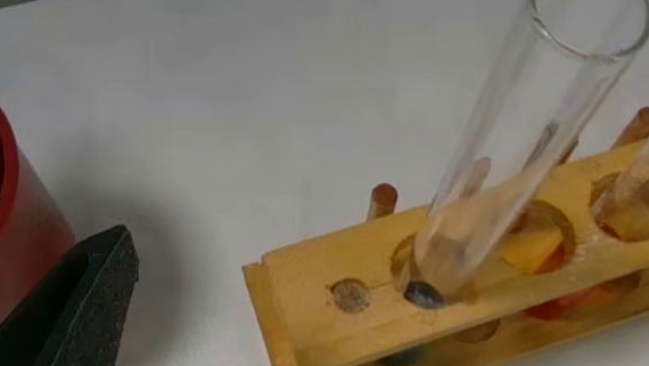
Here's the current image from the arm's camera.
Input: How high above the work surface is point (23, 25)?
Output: It's 0.0 centimeters up.
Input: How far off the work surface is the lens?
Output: The camera is at 26.5 centimeters.
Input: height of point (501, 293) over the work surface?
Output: It's 8.8 centimeters up.
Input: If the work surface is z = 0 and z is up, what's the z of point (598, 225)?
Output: Its height is 8.8 centimeters.
